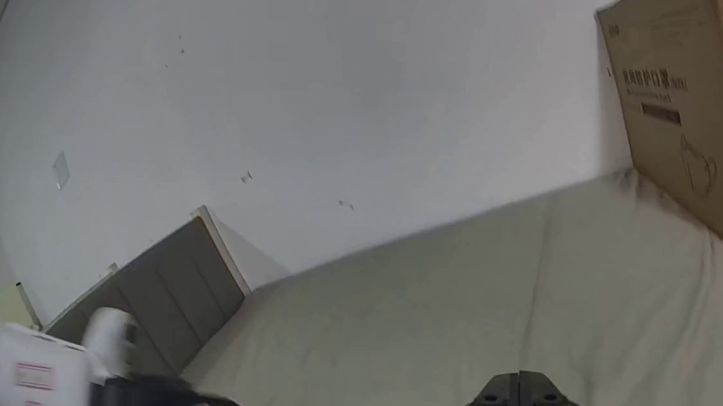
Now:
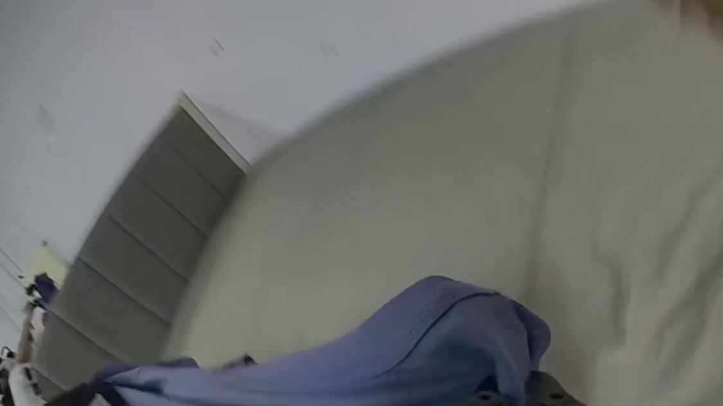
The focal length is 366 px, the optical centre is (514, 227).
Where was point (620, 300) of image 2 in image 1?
[589, 394]
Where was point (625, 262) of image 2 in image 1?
[592, 369]
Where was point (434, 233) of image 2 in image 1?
[434, 356]
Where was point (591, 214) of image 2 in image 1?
[564, 340]
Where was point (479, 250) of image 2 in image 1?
[474, 368]
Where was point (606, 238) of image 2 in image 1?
[577, 354]
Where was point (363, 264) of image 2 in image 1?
[366, 378]
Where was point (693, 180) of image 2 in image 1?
[642, 311]
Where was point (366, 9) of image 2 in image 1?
[383, 170]
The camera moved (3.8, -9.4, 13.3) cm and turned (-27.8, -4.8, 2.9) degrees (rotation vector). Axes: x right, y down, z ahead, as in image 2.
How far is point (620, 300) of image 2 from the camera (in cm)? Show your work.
Same point in image 1: (589, 394)
Lens distortion: too large to triangulate
Estimated depth ≈ 36.9 cm
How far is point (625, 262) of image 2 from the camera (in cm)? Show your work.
Same point in image 1: (592, 369)
Lens distortion: too large to triangulate
Estimated depth ≈ 39.6 cm
